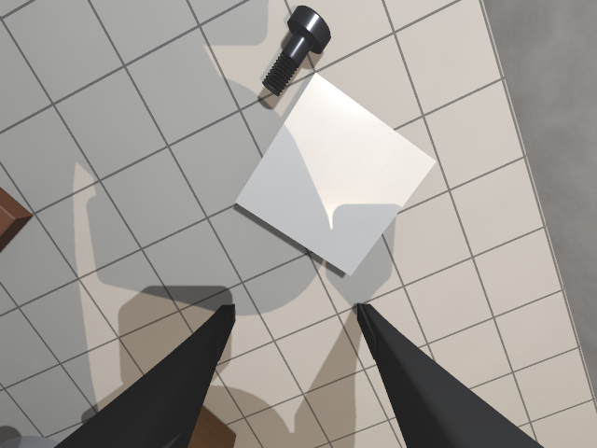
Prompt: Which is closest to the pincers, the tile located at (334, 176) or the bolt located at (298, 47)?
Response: the tile

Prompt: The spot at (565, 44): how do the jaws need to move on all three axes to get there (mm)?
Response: 257 millimetres to the right, then 196 millimetres up, then 146 millimetres forward

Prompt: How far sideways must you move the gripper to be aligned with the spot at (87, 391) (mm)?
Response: 128 millimetres to the left

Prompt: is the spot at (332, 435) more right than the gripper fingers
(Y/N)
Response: Y

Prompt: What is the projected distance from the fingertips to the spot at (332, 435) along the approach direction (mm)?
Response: 6 millimetres

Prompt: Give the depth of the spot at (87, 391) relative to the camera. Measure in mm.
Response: 172 millimetres

